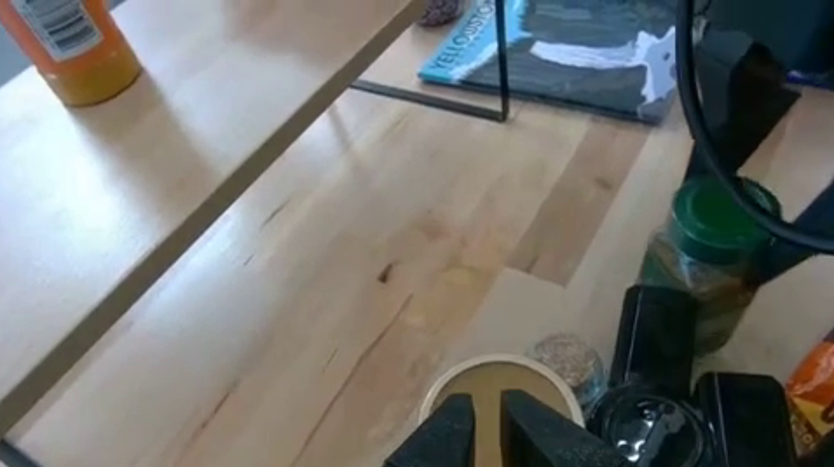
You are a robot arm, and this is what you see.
**Question:** In a left-right flipped copy of this picture, which side would the orange jar at (65,32) be on relative to the green-lidded jar at (709,237), right or left?
**Answer:** Right.

**Question:** Would the green-lidded jar at (709,237) have to move leftward in the image to sit directly above or below the orange jar at (65,32)?
**Answer:** Yes.

